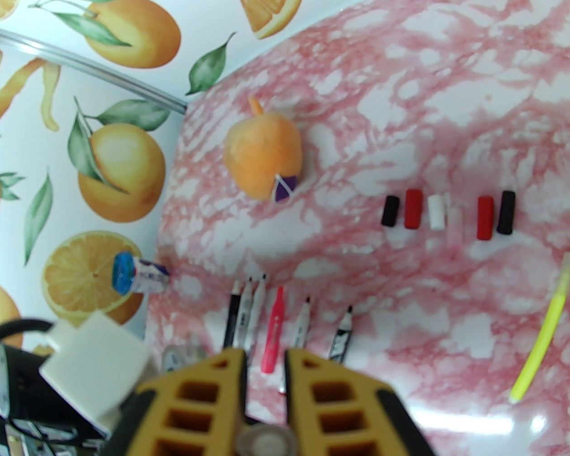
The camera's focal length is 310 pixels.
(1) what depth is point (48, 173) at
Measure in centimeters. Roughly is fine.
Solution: 56
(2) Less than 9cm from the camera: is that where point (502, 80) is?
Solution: No.
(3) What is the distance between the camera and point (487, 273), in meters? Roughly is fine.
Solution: 0.22
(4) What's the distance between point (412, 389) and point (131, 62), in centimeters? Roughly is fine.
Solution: 88
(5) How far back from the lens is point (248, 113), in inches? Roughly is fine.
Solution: 21
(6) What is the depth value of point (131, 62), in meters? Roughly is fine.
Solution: 0.62
